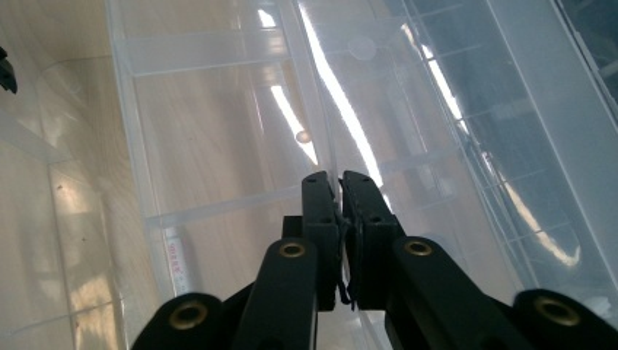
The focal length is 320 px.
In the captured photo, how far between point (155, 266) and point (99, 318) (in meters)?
0.051

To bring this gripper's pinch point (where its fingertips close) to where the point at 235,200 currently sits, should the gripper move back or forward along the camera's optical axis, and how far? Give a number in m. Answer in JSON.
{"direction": "forward", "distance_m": 0.169}

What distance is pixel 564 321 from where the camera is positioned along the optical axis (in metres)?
0.054

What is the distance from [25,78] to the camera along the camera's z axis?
0.879ft

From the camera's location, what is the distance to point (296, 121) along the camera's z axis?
31.4 centimetres

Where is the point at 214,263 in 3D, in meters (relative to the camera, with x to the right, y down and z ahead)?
(-0.078, 0.073, 0.263)

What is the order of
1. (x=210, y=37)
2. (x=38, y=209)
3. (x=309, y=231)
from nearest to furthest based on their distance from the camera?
(x=309, y=231), (x=38, y=209), (x=210, y=37)

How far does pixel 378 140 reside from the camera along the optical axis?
31.5 cm

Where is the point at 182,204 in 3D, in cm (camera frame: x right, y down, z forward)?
(-10.7, 2.5, 27.0)

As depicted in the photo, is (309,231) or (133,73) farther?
(133,73)

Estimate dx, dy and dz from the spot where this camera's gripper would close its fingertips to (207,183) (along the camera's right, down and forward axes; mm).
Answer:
(-98, 0, 167)

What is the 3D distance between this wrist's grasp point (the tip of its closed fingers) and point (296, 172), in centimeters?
19.0

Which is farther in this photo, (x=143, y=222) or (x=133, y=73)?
(x=133, y=73)

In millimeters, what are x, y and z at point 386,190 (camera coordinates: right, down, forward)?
(76, 15, 308)

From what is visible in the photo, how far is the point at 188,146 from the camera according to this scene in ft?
0.933

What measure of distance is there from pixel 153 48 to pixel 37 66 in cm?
9.5

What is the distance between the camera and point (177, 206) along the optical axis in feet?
0.881

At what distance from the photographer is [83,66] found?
28.2cm

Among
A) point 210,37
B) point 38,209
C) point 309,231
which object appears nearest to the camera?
point 309,231

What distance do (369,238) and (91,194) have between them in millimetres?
262

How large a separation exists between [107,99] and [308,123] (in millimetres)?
182

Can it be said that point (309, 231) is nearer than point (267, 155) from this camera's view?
Yes

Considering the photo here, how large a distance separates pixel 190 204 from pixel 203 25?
184 mm

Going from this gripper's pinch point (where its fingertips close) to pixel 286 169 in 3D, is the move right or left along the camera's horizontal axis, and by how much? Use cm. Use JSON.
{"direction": "left", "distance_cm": 2.9}

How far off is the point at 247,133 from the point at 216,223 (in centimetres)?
8.8

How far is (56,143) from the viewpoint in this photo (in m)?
0.260

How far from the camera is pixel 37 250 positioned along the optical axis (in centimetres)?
23.7
